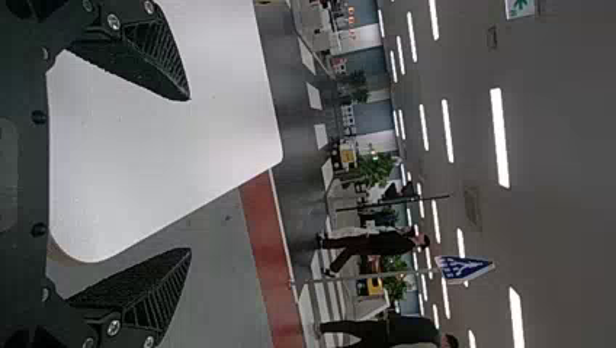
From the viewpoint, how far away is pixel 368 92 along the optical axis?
39.087 ft

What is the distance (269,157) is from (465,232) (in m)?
6.388

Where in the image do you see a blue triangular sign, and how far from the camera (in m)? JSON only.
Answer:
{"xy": [465, 268], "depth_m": 2.916}

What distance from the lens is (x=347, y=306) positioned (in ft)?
22.777

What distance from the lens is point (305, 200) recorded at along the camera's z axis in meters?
4.786

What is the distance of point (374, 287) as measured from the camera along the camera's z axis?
859.5 centimetres

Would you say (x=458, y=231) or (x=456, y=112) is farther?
(x=458, y=231)

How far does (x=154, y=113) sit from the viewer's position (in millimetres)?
336

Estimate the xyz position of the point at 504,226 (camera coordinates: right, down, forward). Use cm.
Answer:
(262.1, 74.2, 427.2)

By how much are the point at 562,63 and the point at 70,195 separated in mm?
3353

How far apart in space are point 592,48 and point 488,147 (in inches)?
88.44

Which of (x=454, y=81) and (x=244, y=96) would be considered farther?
(x=454, y=81)

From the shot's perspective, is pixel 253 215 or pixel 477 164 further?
pixel 477 164

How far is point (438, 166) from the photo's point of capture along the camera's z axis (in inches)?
304.79

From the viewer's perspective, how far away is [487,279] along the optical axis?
17.226 ft

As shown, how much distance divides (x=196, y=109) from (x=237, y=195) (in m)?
2.071

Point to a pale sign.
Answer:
(520, 7)

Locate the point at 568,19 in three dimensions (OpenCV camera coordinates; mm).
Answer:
(1977, -1185, 2416)

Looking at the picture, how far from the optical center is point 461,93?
5166 millimetres
